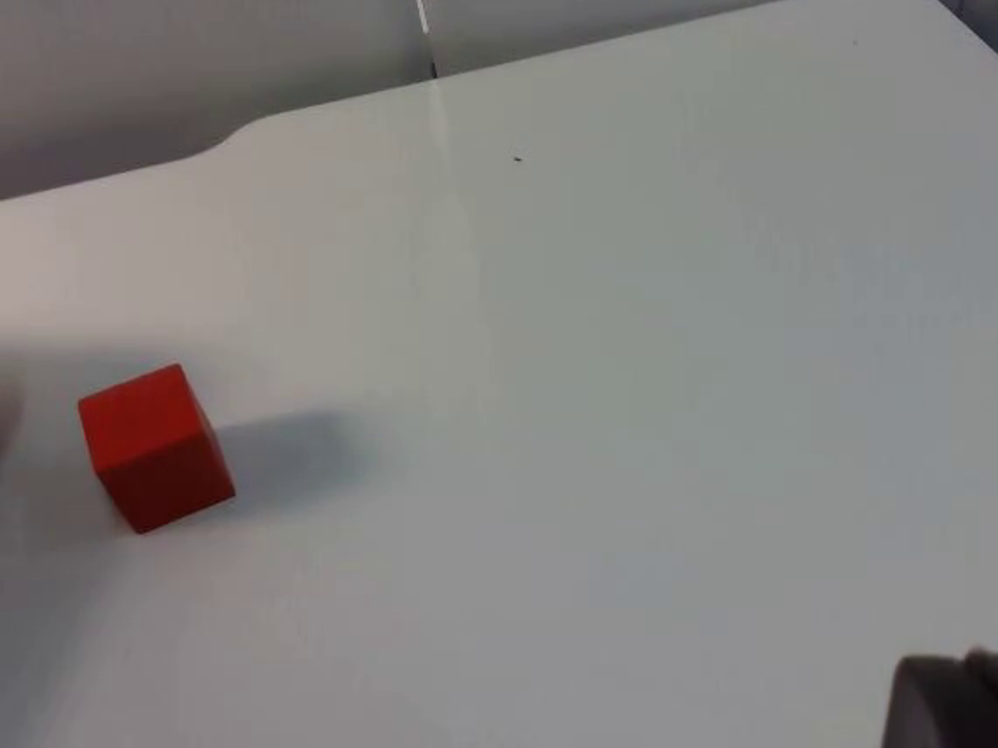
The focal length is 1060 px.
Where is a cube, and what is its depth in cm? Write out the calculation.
Location: (154, 444)
Opposite edges: (124, 382), (181, 518)
Span in the image = sqrt((181 - 124)^2 + (518 - 382)^2) = 147 px
Real span ≈ 6.9 cm
Depth = focal length * real span / span in the image = 1060 * 6.9 / 147 = 49.8 cm
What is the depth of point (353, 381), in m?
0.565
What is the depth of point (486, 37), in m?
0.771
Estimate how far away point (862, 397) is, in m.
0.528
